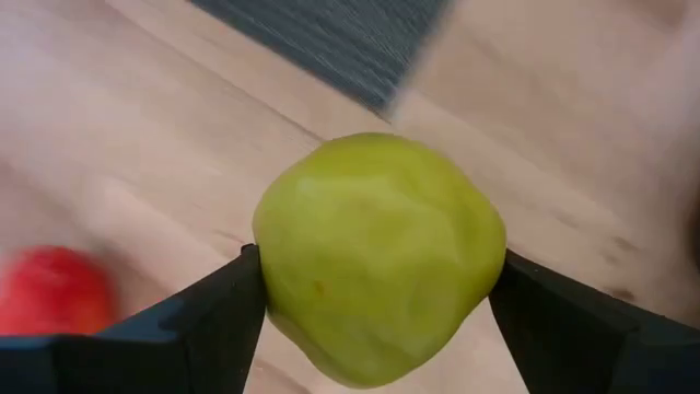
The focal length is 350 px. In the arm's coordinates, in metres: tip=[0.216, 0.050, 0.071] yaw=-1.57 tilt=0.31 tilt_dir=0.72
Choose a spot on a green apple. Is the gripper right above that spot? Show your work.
Green apple: at (376, 257)
Where the gripper would land: (381, 259)
Error right in the image ≈ 0.002 m
Error up in the image ≈ 0.009 m
Image right, in the arm's axes = (cos(yaw), sin(yaw)) = (cos(-1.57), sin(-1.57)) = (0.001, -1.000)
Image up, in the arm's axes = (-sin(yaw), cos(yaw)) = (1.000, 0.001)
Move = error right × image right + error up × image up = 0.002 × (0.001, -1.000) + 0.009 × (1.000, 0.001) = (0.009, -0.002) m
Target = tip + move = (0.216, 0.050) + (0.009, -0.002) = (0.225, 0.048) m
Length of the move = √(0.009² + (-0.002)²) = 0.009 m
Lined up (within 0.02 m)? 0.009 < 0.02, so yes
